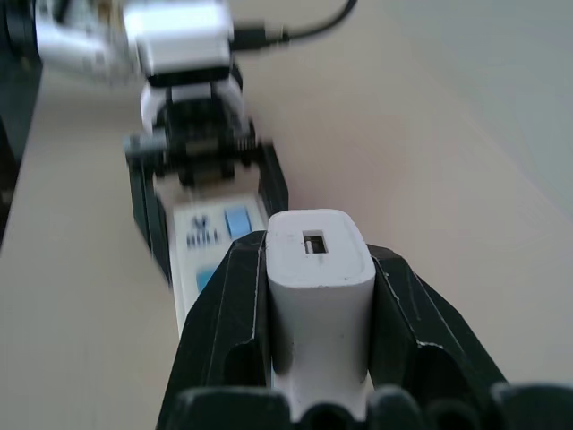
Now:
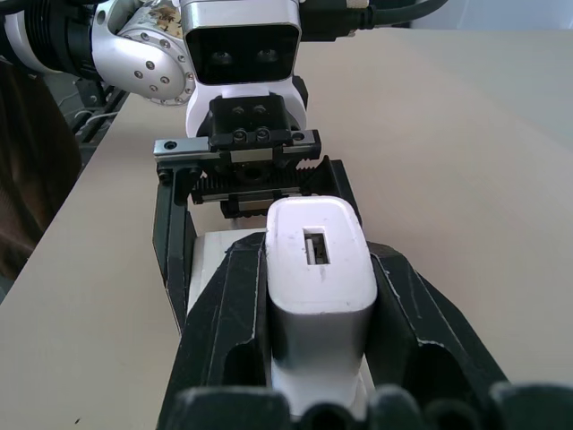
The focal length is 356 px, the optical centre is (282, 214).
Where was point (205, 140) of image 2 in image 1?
[164, 137]
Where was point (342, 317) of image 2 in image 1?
moved
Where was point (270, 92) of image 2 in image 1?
[212, 93]
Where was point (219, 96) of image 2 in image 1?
[170, 99]
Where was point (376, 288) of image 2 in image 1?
on the gripper
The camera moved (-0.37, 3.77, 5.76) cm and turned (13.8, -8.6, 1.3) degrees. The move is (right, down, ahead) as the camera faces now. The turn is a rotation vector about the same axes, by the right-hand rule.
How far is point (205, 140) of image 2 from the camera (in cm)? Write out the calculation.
In image 1: (164, 137)
Lens distortion: small
Without the rotation = (164, 137) rotated by (-13.8, 8.6, -1.3) degrees = (222, 227)
Disparity in y = 227 - 140 = 87 px
Pixels from centre = 227 - 214 = 13 px
Depth = (focal length * move down - pixels from centre * move ahead) / disparity = (356 * 3.77 - 13 * 5.76) / 87 = (1342.12 - 74.88) / 87 = 1267.24 / 87 = 14.6 cm
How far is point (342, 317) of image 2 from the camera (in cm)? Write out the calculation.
In image 1: it moved, so can't triangulate
Depth by eye: about 6.9 cm
